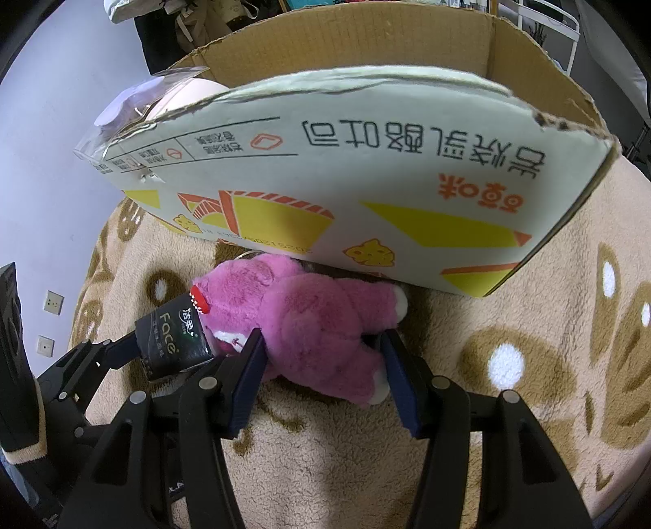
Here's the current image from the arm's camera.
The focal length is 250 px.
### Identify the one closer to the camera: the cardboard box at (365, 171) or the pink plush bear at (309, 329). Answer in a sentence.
It looks like the cardboard box is nearer.

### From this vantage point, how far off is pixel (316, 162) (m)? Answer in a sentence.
I'd estimate 0.062 m.

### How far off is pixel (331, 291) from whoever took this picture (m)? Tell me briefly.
Close to 0.106 m.

